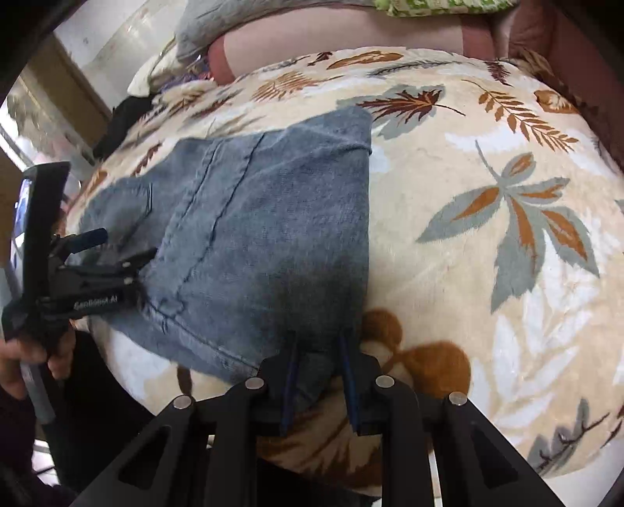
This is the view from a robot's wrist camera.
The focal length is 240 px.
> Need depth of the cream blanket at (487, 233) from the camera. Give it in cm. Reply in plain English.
The cream blanket at (487, 233) sits 12.4 cm from the camera.
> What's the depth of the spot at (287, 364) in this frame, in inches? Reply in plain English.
Seen from the camera, the spot at (287, 364) lies at a depth of 3.6 in.
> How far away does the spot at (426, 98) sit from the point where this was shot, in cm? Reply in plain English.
The camera is separated from the spot at (426, 98) by 21.2 cm.
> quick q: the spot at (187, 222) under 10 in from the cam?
Yes
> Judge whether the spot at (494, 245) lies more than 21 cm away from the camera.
No
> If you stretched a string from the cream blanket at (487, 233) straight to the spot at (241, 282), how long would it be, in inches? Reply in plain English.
The distance from the cream blanket at (487, 233) to the spot at (241, 282) is 6.3 in.
